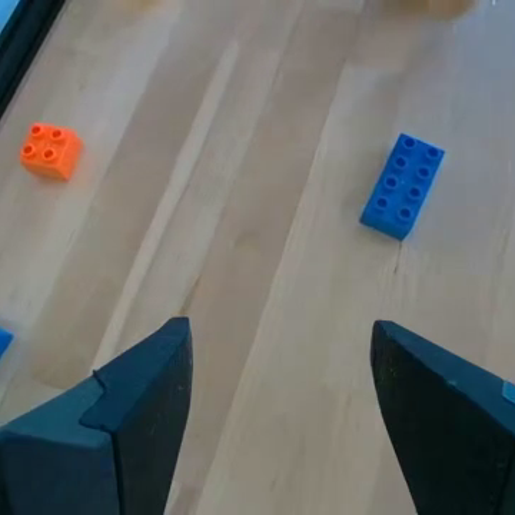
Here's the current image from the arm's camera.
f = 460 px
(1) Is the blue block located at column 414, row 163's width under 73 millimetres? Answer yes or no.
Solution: Yes.
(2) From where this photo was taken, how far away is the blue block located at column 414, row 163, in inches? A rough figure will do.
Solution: Around 12 inches.
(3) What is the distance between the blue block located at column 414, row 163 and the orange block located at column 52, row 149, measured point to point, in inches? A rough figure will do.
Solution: Around 10 inches.
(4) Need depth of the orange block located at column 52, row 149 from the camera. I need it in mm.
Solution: Around 327 millimetres.
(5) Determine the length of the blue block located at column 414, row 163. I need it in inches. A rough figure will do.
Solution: Around 3 inches.
